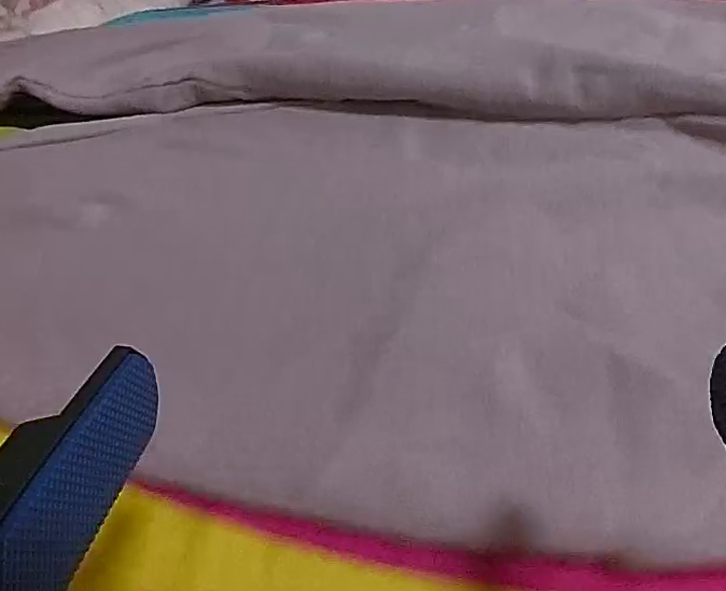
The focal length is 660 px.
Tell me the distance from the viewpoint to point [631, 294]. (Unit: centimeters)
around 23.4 centimeters
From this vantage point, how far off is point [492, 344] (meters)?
around 0.230 meters
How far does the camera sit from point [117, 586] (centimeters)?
around 17.8 centimeters
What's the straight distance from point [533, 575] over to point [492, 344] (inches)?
around 3.5 inches
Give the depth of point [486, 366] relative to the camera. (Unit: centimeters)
around 22.2 centimeters
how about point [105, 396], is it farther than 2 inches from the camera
yes
